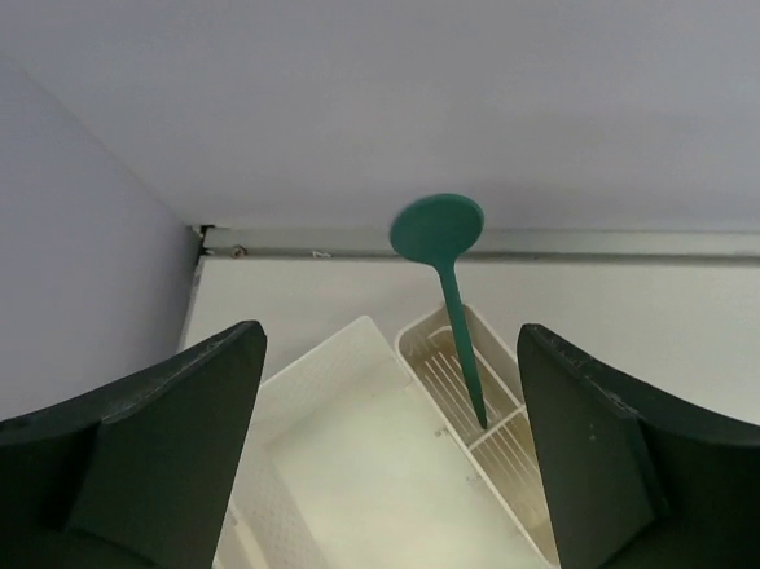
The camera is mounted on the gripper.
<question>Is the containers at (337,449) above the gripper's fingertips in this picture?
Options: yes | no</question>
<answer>no</answer>
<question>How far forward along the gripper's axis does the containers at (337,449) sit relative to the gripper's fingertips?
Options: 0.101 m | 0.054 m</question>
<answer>0.054 m</answer>
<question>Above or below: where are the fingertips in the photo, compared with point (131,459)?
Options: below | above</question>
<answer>above</answer>
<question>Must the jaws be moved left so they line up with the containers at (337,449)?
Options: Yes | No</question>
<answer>Yes</answer>
